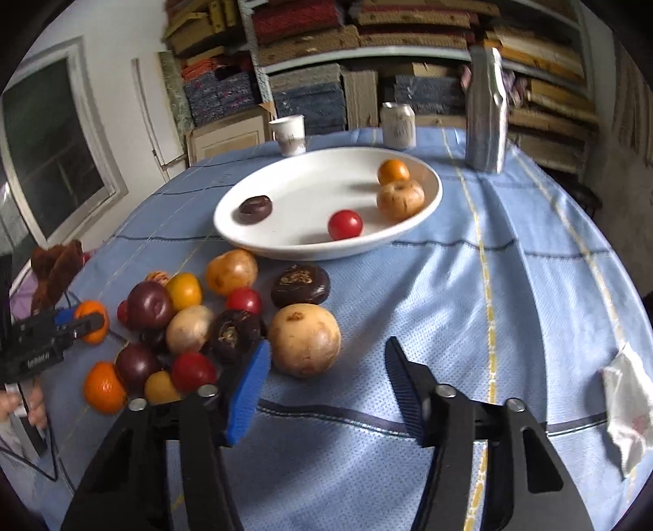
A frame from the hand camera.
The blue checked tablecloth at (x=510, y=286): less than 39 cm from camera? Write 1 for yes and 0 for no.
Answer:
1
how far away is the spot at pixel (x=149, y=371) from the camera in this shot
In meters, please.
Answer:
0.141 m
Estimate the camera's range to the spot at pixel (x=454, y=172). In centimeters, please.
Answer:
32.8 cm
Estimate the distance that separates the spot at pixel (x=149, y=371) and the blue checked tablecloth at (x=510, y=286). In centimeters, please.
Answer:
28.4 cm
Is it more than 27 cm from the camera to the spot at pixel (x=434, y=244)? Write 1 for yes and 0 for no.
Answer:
0
